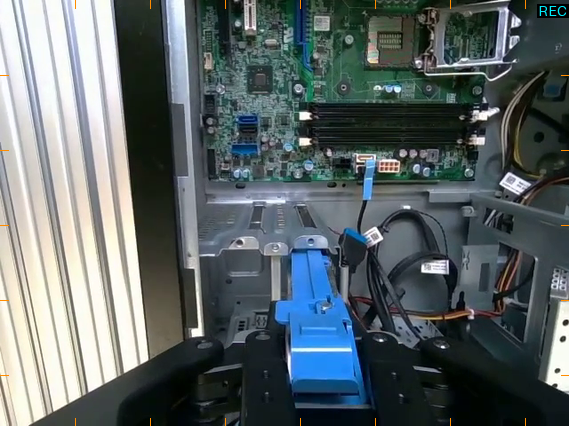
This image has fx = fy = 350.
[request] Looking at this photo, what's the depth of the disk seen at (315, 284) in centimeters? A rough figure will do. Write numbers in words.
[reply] Fifteen centimetres.
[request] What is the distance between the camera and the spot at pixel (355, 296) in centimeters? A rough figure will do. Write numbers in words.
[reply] Thirty-four centimetres.
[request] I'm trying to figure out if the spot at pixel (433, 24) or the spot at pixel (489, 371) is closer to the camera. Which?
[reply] The spot at pixel (489, 371).
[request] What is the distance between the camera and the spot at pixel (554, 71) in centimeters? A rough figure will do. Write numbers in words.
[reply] Thirty-one centimetres.
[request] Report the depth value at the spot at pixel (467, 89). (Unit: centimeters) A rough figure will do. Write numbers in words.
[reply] Thirty centimetres.
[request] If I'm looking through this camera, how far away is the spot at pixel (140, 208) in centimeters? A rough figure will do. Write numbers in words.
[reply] Sixteen centimetres.
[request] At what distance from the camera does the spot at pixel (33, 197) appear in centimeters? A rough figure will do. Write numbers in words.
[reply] Thirty-two centimetres.
